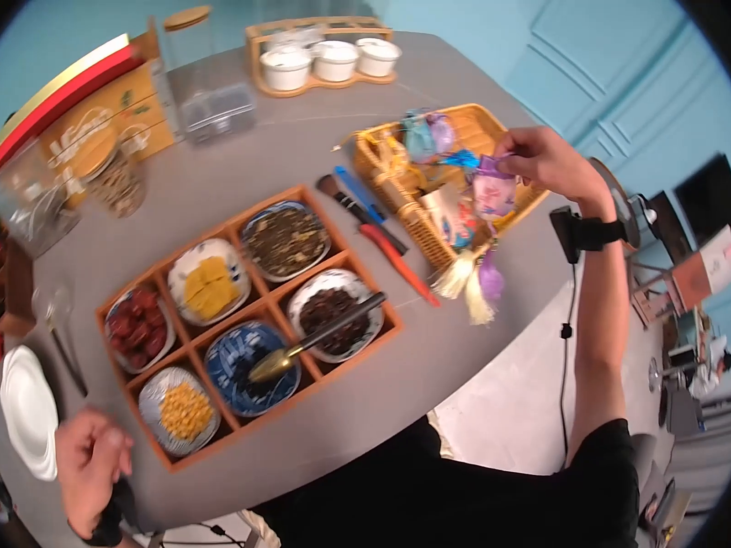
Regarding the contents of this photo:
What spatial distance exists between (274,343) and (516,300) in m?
0.37

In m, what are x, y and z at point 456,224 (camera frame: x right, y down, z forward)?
(0.135, -0.074, 0.398)

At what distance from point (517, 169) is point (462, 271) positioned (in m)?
0.15

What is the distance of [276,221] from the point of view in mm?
313

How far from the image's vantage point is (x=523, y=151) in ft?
0.91

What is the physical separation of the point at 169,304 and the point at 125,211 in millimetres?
204

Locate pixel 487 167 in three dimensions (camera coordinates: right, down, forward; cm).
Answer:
(14.2, -12.3, 28.8)

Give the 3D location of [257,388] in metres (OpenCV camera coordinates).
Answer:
(-0.118, 0.126, 0.275)

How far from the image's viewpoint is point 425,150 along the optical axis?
42.2 cm

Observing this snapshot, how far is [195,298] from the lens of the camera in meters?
0.27

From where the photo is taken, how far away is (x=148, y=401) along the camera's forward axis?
221 mm

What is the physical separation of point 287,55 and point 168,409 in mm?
600

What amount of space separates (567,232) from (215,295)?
1.377 feet

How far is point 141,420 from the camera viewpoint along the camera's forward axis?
0.20 m

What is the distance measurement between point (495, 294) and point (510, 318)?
0.159ft

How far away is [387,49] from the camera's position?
474 millimetres

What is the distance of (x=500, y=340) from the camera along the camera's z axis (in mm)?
393

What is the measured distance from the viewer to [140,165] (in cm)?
31.4
